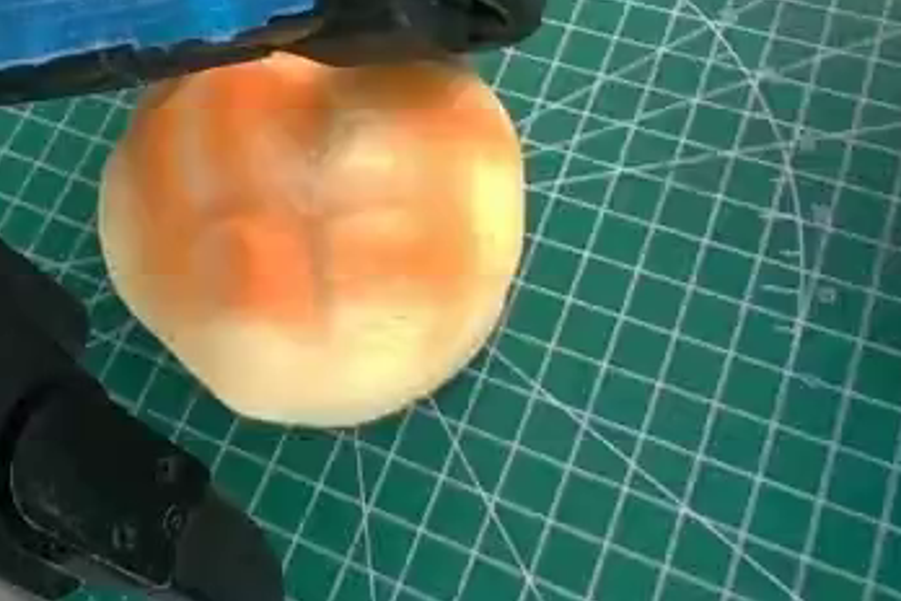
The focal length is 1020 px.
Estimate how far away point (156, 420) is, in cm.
18.9
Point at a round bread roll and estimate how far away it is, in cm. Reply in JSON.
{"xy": [314, 224], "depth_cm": 15.3}
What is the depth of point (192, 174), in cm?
15.9
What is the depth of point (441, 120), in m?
0.15
